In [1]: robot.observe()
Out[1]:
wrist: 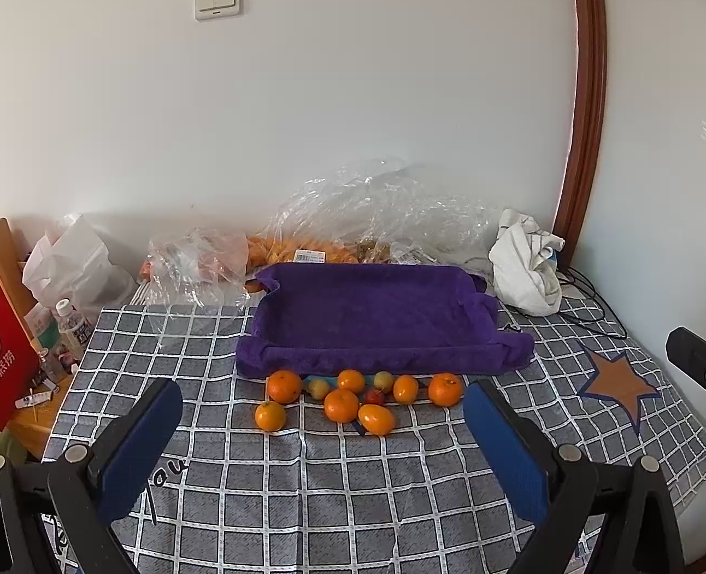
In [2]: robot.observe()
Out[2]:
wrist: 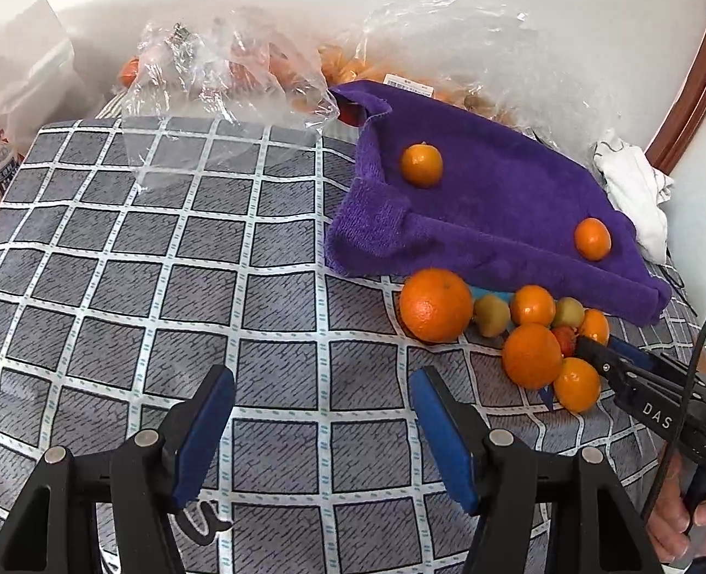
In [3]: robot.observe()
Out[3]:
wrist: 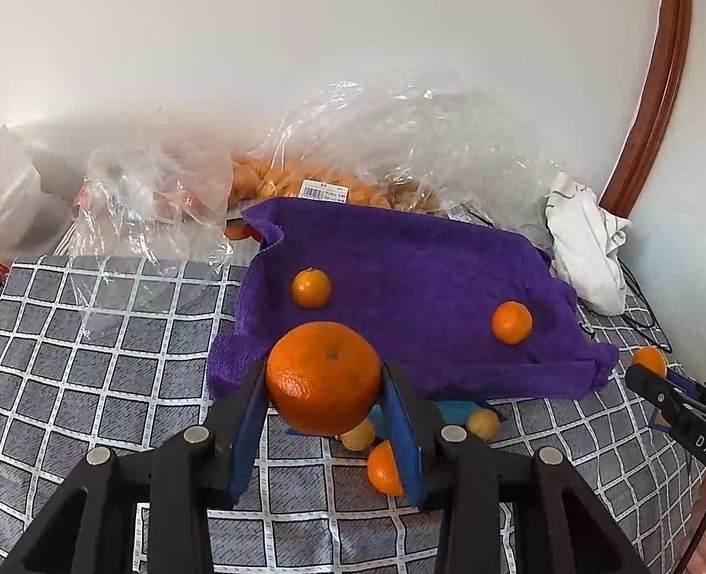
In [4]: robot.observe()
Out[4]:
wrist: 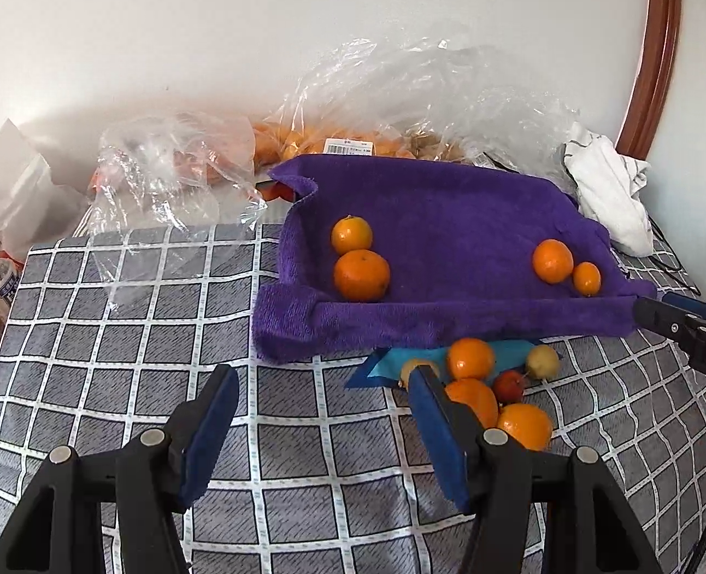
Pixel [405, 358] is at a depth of 0.227 m.
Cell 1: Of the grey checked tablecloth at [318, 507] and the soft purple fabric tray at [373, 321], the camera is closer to the grey checked tablecloth.
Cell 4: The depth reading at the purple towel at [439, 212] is 0.344 m.
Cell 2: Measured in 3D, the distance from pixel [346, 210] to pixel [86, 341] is 0.148 m.
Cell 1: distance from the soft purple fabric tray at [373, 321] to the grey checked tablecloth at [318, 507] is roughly 0.287 m
